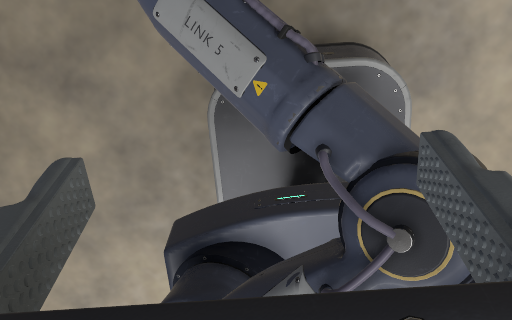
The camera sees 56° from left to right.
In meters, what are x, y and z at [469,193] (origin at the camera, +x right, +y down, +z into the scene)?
(0.054, 0.008, 0.122)

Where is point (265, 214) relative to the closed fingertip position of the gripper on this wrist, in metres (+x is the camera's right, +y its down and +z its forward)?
(0.013, 0.065, 0.448)

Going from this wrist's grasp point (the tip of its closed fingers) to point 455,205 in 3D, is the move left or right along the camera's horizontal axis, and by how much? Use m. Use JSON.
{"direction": "right", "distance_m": 0.055}

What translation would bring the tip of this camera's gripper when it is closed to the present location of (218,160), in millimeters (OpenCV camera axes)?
(-90, -2, 1016)

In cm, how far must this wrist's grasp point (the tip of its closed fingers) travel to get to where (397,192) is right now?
15.7

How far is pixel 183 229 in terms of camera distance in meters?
0.66

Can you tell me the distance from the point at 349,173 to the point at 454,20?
3.695 ft

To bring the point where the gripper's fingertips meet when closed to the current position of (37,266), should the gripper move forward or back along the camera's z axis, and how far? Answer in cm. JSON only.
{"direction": "back", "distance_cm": 3.8}

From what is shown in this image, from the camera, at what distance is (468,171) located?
13.0cm

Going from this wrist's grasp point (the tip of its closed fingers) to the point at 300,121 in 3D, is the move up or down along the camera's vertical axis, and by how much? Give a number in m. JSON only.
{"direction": "up", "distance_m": 0.030}

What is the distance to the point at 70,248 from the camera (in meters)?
0.14

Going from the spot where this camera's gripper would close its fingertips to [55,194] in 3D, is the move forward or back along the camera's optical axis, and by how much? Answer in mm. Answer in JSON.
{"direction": "back", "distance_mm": 25}

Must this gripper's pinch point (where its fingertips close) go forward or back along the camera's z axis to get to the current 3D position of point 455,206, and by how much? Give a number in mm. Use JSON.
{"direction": "back", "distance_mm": 34}

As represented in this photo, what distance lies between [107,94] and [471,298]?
139.9cm

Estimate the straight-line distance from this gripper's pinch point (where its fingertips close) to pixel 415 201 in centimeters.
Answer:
15.7

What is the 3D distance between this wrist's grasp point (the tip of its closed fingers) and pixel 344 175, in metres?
0.17

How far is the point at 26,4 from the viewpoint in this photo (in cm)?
128.3

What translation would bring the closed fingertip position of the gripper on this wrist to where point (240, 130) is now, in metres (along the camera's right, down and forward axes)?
(-0.035, -0.073, 0.982)

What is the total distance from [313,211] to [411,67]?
868mm

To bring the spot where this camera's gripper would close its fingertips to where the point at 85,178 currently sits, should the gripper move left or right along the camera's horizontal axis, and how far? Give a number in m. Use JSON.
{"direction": "left", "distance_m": 0.055}
